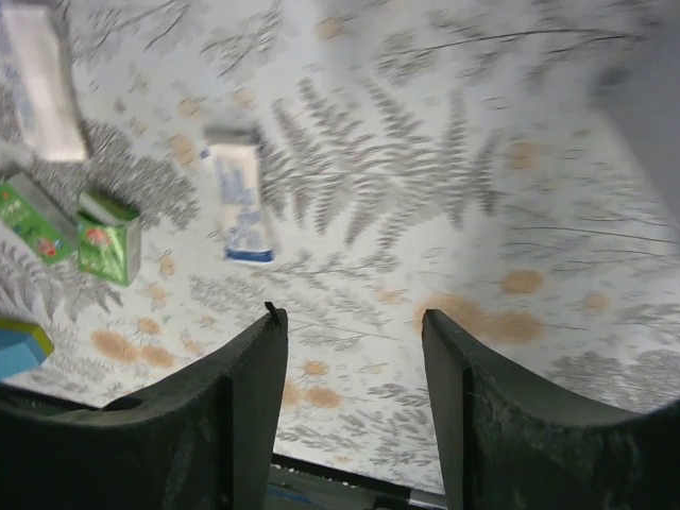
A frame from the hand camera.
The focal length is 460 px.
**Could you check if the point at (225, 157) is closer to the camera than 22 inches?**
Yes

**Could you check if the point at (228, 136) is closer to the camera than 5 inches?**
No

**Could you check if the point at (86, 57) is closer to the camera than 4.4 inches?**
No

